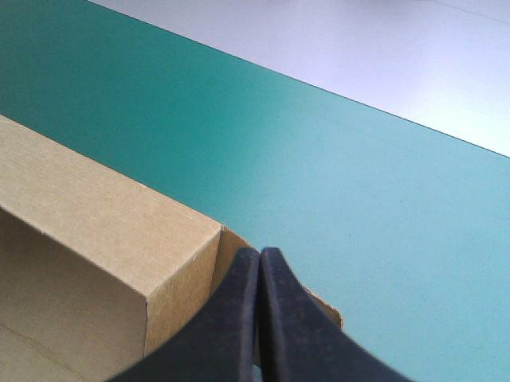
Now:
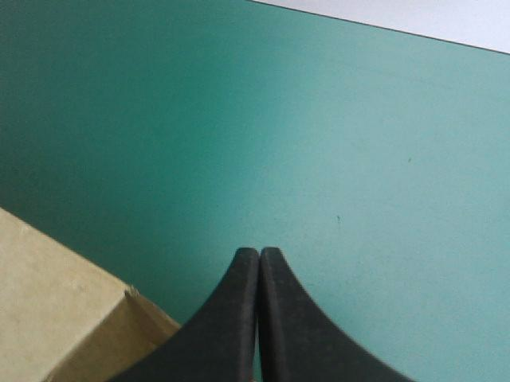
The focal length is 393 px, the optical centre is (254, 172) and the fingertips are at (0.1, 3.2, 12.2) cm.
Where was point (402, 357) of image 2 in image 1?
[391, 351]
